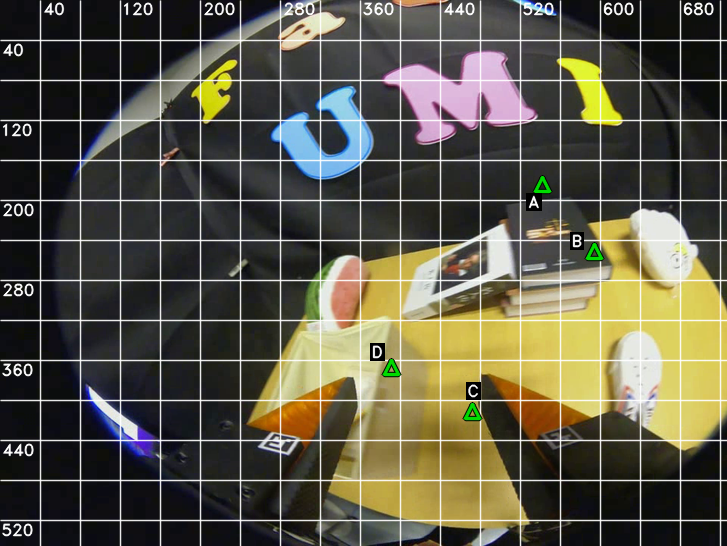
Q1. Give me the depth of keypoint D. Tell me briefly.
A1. Keypoint D lies at roughly 12.5 inches from the camera.

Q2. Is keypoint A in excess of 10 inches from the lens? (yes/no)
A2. Yes

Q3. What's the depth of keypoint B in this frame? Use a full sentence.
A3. The camera sees keypoint B at a depth of 11.1 inches.

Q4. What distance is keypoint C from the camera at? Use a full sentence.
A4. The picture puts keypoint C at a depth of 12.4 inches.

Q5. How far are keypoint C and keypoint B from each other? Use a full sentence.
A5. The actual distance between keypoint C and keypoint B is close to 14.8 inches.

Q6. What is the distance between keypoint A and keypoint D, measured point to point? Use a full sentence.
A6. Keypoint A and keypoint D sit about 28.4 inches from each other.

